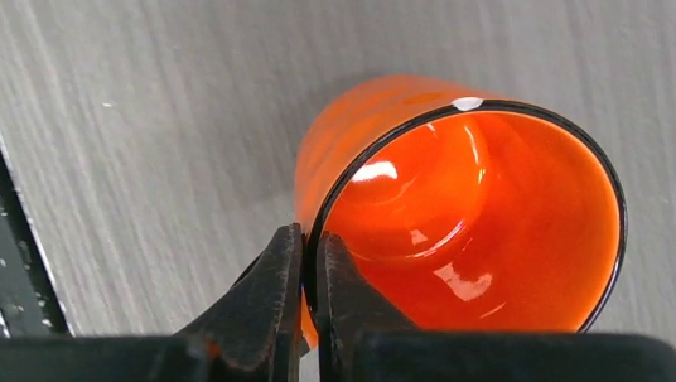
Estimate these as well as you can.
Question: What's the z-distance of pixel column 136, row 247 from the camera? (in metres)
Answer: about 0.244 m

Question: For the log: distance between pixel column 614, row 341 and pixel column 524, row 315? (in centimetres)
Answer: about 14.4 cm

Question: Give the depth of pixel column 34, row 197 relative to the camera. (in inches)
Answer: about 9.1 in

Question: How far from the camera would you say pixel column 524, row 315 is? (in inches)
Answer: about 6.7 in

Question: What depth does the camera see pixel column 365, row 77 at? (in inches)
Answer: about 9.9 in

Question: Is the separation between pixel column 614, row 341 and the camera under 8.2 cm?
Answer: yep

